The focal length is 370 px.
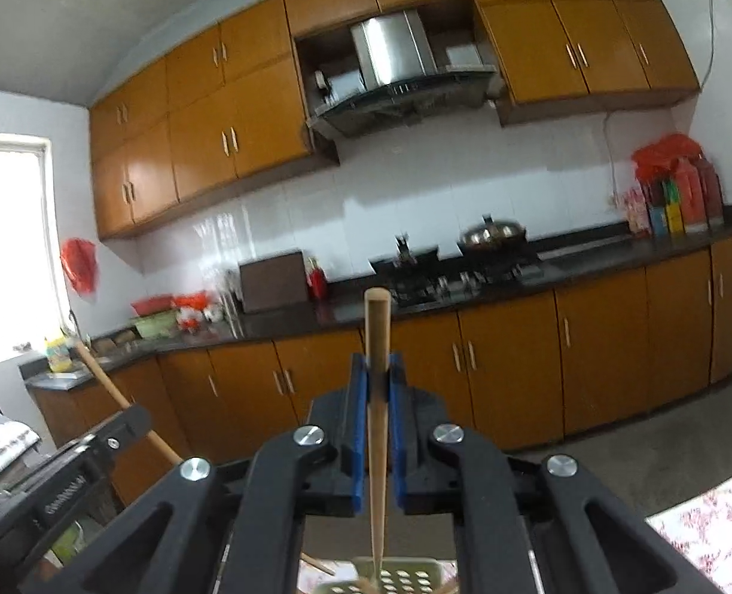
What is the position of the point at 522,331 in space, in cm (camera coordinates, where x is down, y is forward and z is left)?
(13.6, 128.3, -58.1)

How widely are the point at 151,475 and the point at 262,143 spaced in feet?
5.623

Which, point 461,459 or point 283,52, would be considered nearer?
point 461,459

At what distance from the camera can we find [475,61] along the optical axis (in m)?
1.605

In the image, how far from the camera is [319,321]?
1.524 meters

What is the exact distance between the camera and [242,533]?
52 mm

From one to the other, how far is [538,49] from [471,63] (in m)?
0.472

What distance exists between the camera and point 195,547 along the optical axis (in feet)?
0.165

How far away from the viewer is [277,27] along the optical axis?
1.435 metres

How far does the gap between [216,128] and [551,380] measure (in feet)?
6.320

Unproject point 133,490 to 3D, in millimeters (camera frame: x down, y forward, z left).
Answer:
(936, 1309, 1103)

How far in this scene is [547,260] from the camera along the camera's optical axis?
155.0 centimetres

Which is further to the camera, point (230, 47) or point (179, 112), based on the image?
point (179, 112)

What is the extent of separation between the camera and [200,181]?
168.2cm

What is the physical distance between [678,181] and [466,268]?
1.173 meters

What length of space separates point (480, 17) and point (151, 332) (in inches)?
98.34

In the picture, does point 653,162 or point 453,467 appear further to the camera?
point 653,162

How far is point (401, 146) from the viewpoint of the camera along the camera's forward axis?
1.796m

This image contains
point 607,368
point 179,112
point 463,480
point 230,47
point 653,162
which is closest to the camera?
point 463,480

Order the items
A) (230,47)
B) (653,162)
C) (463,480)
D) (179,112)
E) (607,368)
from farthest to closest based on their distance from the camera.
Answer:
1. (179,112)
2. (230,47)
3. (653,162)
4. (607,368)
5. (463,480)

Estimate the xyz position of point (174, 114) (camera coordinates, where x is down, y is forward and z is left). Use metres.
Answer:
(-0.986, 1.646, 1.067)

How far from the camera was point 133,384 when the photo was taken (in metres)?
1.508

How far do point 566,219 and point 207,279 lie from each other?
2057 mm
